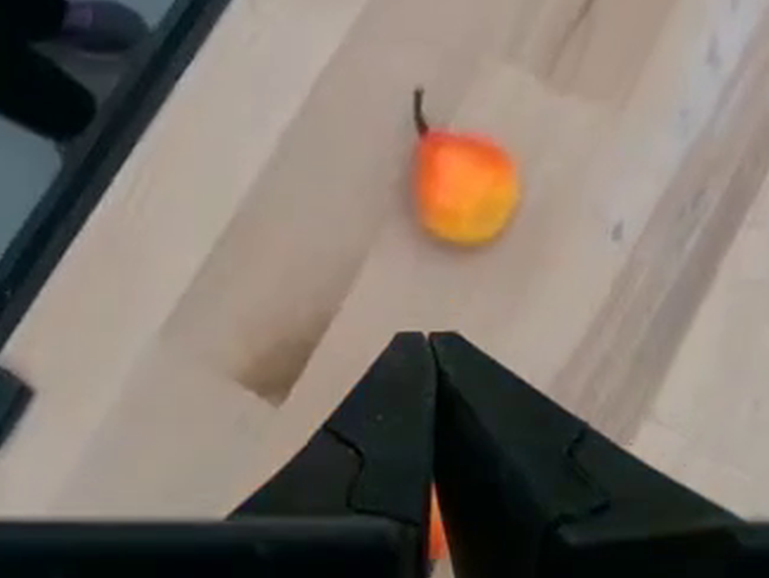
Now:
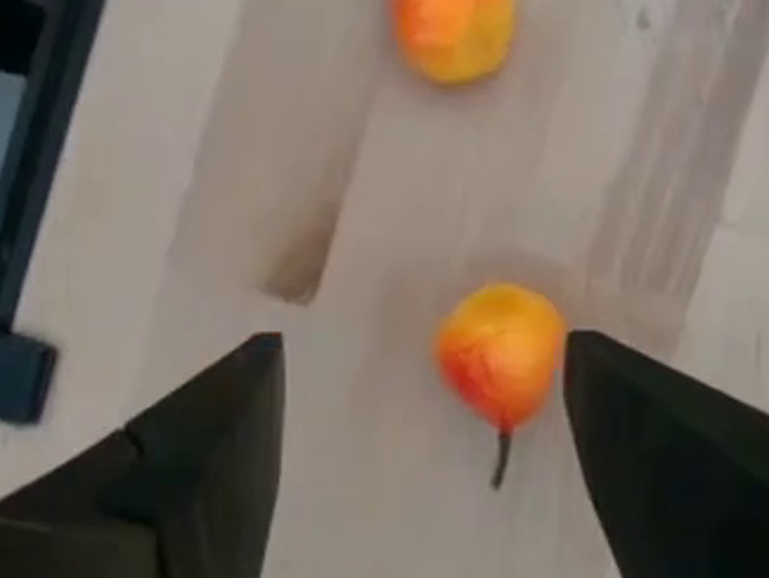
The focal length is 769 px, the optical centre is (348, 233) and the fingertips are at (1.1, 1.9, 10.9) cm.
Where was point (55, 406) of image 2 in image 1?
[14, 446]
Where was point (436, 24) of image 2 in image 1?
[448, 191]
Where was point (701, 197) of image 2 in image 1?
[638, 389]
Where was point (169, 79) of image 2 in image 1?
[204, 178]
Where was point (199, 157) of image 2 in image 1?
[214, 250]
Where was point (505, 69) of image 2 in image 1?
[498, 241]
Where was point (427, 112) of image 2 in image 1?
[423, 260]
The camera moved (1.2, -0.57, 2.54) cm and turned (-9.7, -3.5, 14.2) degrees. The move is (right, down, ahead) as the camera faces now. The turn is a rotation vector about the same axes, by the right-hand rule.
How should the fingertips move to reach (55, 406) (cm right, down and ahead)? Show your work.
Same point in image 1: (14, 446)
Lens distortion: small
Corrected for the turn = (14, 446) rotated by (9.7, 3.5, -14.2) degrees = (122, 373)
Shift in x = 122 - 55 = 67 px
Pixels from centre = 122 - 348 = -226 px
Depth = (focal length · move right - pixels from centre · move ahead) / shift = (769 · 1.2 - (-226) · 2.54) / 67 = (922.8 - (-574.04)) / 67 = 1496.84 / 67 = 22.3 cm
Right of the camera = (x - centre x) · depth / focal length = (55 - 348) · 22.3 / 769 = -8.5 cm
Down from the camera = (y - centre y) · depth / focal length = (406 - 233) · 22.3 / 769 = 5.0 cm
From the fingertips = (right, down, depth) - fingertips = (-8.5, 5.0, 22.3) - (1.1, 1.9, 10.9) = (-9.6, 3.1, 11.4) cm
Between the fingers? no
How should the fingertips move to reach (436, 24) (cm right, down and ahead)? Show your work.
Same point in image 1: (448, 191)
Lens distortion: small
Corrected for the turn = (448, 191) rotated by (9.7, 3.5, -14.2) degrees = (469, 28)
Shift in x = 469 - 436 = 33 px
Pixels from centre = 469 - 348 = 121 px
Depth = (focal length · move right - pixels from centre · move ahead) / shift = (769 · 1.2 - 121 · 2.54) / 33 = (922.8 - 307.34) / 33 = 615.46 / 33 = 18.7 cm
Right of the camera = (x - centre x) · depth / focal length = (436 - 348) · 18.7 / 769 = 2.1 cm
Down from the camera = (y - centre y) · depth / focal length = (24 - 233) · 18.7 / 769 = -5.1 cm
From the fingertips = (right, down, depth) - fingertips = (2.1, -5.1, 18.7) - (1.1, 1.9, 10.9) = (1.0, -7.0, 7.8) cm
Between the fingers? no
